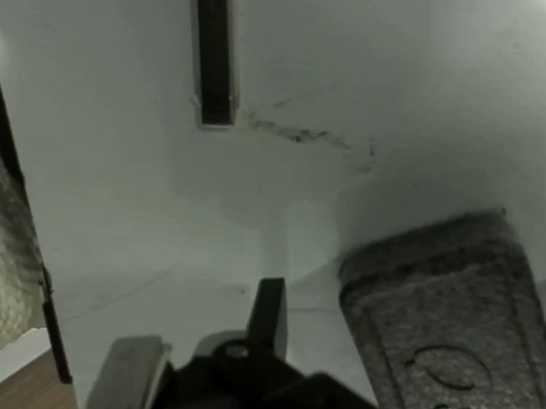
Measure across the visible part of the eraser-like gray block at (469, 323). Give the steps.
True span ≈ 5.1 cm
Edges: (359, 353), (541, 304)
Apparent span = √((541 - 359)² + (353 - 304)²) = 188 px
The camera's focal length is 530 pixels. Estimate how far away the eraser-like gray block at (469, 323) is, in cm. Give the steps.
Depth = focal length × true span / apparent span = 530 × 5.1 / 188 = 14.4 cm
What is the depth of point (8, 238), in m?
0.205
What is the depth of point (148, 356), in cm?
10.8
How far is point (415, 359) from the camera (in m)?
0.151
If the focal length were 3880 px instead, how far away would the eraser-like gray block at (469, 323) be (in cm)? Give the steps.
Depth = focal length × true span / apparent span = 3880 × 5.1 / 188 = 105.3 cm
